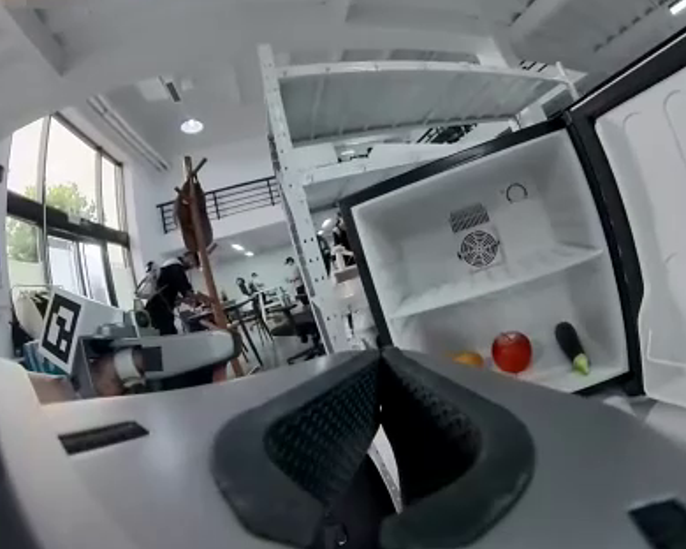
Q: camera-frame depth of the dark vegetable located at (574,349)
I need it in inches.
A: 15.3 inches
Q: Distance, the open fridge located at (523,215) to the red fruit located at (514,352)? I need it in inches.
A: 11.5 inches
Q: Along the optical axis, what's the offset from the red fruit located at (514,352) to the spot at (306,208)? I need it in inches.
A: 13.9 inches
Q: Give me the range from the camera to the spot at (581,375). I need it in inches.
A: 13.9 inches
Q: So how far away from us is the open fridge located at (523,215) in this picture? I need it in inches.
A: 19.3 inches
